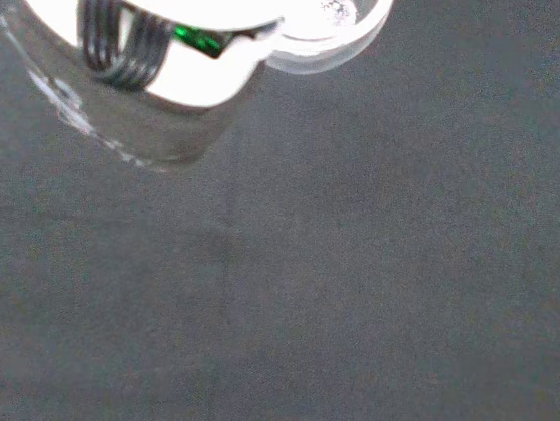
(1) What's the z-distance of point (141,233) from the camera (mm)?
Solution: 264 mm.
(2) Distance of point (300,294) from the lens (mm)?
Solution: 266 mm.
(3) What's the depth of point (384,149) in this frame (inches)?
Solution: 13 in.
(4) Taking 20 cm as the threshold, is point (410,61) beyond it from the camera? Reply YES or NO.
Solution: YES.
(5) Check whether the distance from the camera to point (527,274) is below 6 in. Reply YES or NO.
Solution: NO.
